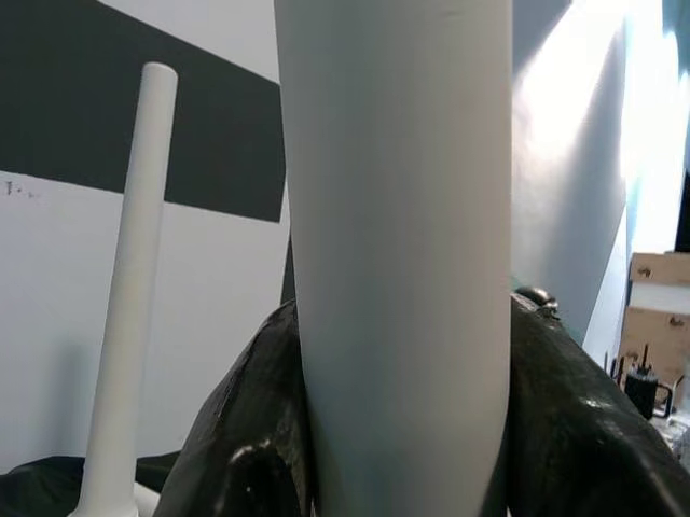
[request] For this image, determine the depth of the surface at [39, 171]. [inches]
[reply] 19.0 inches
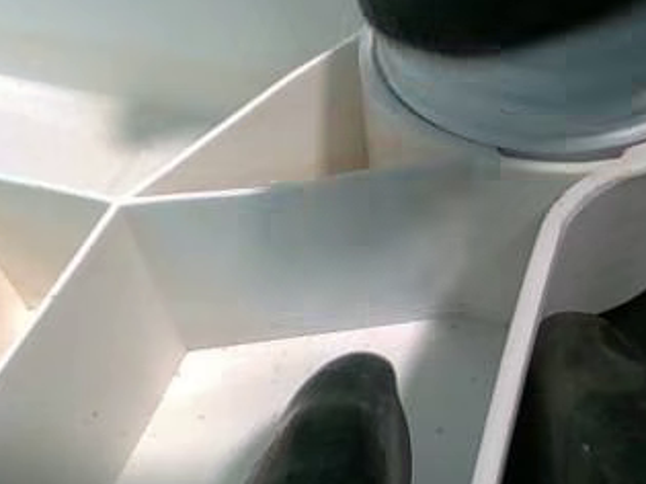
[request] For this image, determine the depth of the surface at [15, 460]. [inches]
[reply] 4.2 inches
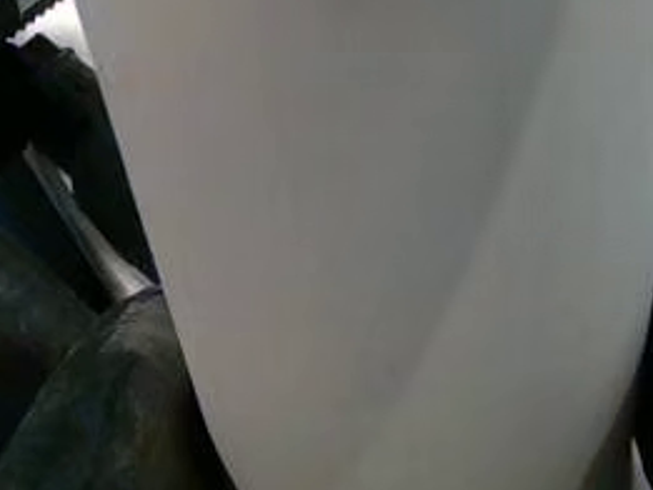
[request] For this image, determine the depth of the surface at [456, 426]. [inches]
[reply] 2.6 inches
